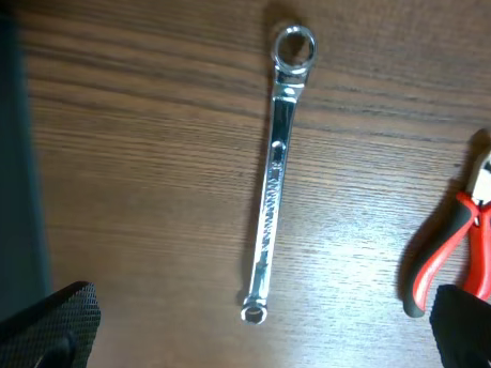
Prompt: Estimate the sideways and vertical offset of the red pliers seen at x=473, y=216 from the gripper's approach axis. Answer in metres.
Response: 0.109 metres to the right and 0.024 metres down

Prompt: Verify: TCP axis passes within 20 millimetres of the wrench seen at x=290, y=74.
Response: No

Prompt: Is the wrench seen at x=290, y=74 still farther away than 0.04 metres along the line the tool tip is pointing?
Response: Yes

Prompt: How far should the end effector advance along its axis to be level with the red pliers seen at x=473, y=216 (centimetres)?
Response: About 8.3 centimetres

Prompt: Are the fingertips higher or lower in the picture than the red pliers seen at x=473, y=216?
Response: Lower

